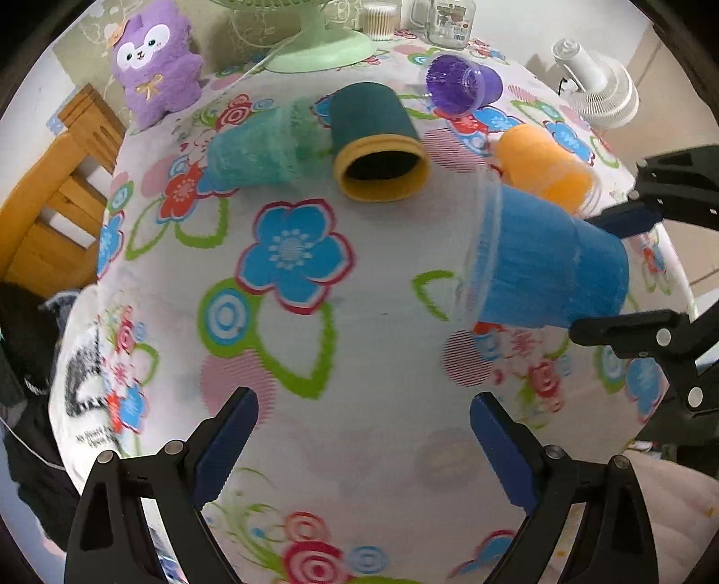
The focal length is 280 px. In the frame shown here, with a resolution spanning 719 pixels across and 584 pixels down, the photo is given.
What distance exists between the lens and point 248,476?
152mm

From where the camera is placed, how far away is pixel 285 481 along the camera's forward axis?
0.498 feet

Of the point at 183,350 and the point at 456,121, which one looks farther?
the point at 456,121

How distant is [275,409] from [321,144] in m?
0.224

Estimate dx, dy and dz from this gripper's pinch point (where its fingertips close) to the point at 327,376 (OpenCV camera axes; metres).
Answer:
(-0.021, 0.005, 0.039)

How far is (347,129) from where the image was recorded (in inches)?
6.26

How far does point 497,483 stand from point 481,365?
3.40 inches

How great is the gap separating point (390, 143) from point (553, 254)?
4.67 inches

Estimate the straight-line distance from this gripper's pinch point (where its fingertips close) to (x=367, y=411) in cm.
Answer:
4.2

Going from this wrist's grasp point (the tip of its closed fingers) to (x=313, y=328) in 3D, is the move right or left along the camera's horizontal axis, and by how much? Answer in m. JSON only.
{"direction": "left", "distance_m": 0.031}

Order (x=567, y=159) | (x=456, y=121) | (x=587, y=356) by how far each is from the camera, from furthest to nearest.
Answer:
(x=456, y=121) > (x=587, y=356) > (x=567, y=159)

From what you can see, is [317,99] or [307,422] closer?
[307,422]

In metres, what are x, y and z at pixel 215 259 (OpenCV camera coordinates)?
(-0.115, -0.042, 0.191)

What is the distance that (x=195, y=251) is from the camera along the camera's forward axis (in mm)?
194

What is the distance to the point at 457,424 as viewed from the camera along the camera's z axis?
0.159 metres

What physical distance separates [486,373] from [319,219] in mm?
161

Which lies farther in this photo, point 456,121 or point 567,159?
point 456,121

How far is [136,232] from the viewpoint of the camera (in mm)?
204

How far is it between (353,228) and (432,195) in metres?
0.070

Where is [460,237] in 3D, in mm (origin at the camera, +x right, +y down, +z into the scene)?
(73, -57, 191)

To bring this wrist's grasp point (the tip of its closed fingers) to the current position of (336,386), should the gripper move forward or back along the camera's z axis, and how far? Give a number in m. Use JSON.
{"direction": "forward", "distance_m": 0.037}

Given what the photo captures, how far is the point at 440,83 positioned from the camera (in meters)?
0.217

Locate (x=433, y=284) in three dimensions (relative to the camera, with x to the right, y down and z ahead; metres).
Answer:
(0.049, -0.020, 0.182)

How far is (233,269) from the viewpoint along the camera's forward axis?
0.619 feet

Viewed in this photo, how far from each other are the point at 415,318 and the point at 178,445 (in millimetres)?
150

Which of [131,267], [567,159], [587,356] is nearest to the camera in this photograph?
[567,159]

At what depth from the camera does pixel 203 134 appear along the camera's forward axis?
0.767ft
